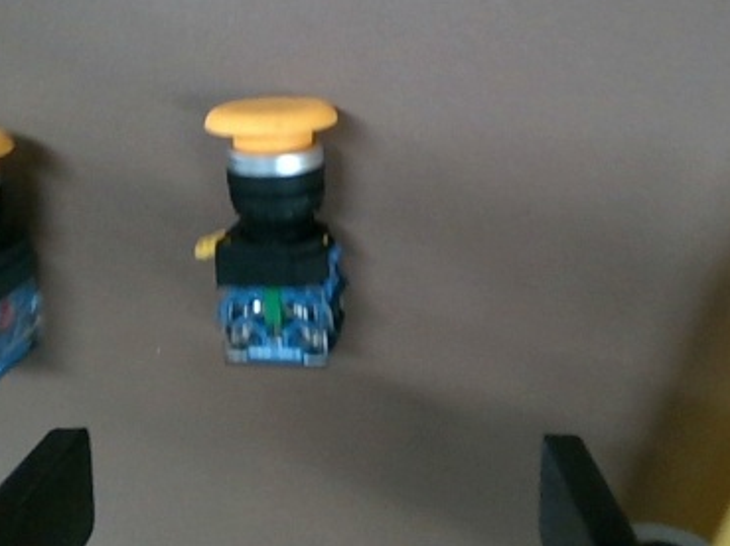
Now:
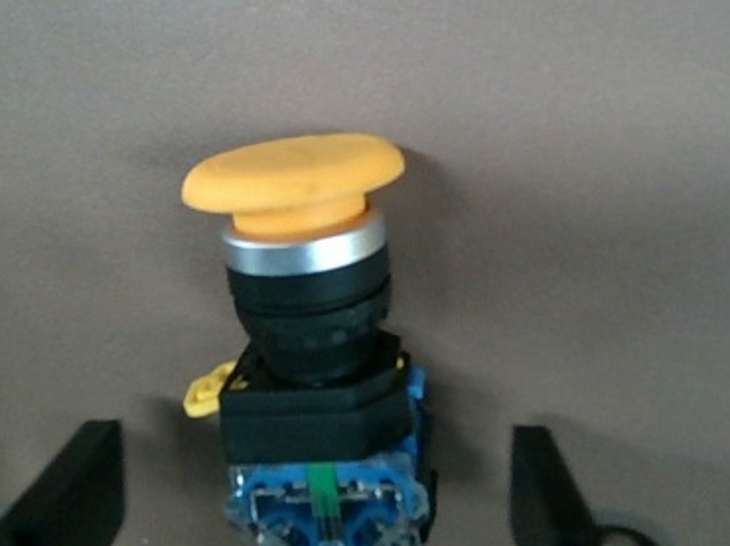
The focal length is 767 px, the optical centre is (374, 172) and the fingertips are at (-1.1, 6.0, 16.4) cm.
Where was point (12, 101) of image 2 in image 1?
[98, 60]
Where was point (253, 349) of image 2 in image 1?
[238, 224]
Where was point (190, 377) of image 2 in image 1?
[199, 235]
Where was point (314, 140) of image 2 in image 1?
[285, 99]
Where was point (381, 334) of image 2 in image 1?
[315, 219]
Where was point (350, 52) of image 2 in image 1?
[314, 48]
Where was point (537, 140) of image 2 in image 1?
[424, 113]
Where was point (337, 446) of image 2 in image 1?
[282, 280]
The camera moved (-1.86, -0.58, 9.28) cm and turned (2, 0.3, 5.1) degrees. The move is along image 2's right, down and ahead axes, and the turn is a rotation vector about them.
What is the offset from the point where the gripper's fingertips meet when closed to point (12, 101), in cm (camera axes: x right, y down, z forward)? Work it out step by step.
Same point in image 1: (98, 60)
Lens distortion: small
Without the rotation = (98, 60) rotated by (-2, -0.3, -5.1) degrees = (87, 112)
Parallax in x = 87 - 12 = 75 px
Pixels from centre = 87 - 374 = -287 px
Depth = (focal length * move right - pixels from centre * move ahead) / parallax = (767 * (-1.86) - (-287) * 9.28) / 75 = (-1426.62 - (-2663.36)) / 75 = 1236.74 / 75 = 16.5 cm
Right of the camera = (x - centre x) * depth / focal length = (12 - 374) * 16.5 / 767 = -7.8 cm
Down from the camera = (y - centre y) * depth / focal length = (101 - 172) * 16.5 / 767 = -1.5 cm
From the fingertips = (right, down, depth) - fingertips = (-7.8, -1.5, 16.5) - (-1.1, 6.0, 16.4) = (-6.7, -7.5, 0.1) cm
Would the fingertips close on that exact spot? no
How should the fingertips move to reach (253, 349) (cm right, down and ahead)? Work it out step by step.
Same point in image 1: (238, 224)
Lens distortion: small
Without the rotation = (238, 224) rotated by (-2, -0.3, -5.1) degrees = (240, 263)
Parallax in y = 263 - 349 = -86 px
Pixels from centre = 263 - 172 = 91 px
Depth = (focal length * move down - pixels from centre * move ahead) / parallax = (767 * (-0.58) - 91 * 9.28) / (-86) = (-444.86 - 844.48) / (-86) = -1289.34 / (-86) = 15.0 cm
Right of the camera = (x - centre x) * depth / focal length = (253 - 374) * 15.0 / 767 = -2.4 cm
Down from the camera = (y - centre y) * depth / focal length = (349 - 172) * 15.0 / 767 = 3.5 cm
From the fingertips = (right, down, depth) - fingertips = (-2.4, 3.5, 15.0) - (-1.1, 6.0, 16.4) = (-1.3, -2.5, -1.4) cm
Would the fingertips close on that exact spot? no
